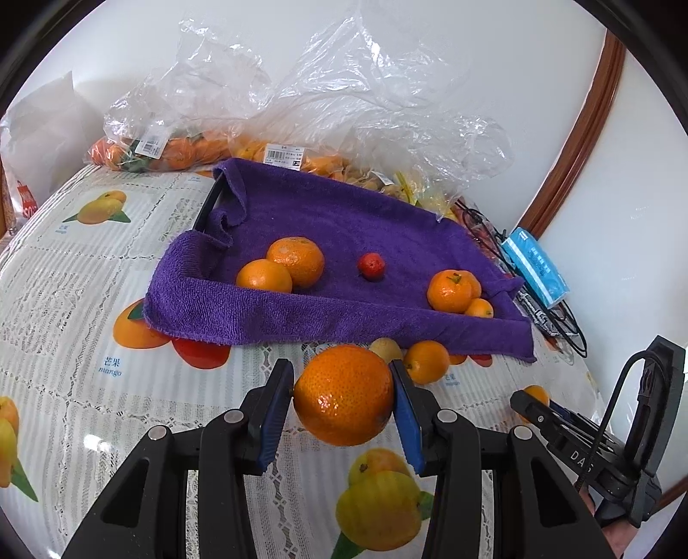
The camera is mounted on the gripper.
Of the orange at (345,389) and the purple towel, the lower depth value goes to the orange.
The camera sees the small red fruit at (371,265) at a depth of 22.6 cm.
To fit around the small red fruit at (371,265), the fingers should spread 2.3 cm.
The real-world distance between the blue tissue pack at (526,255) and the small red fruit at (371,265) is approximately 36.5 cm.
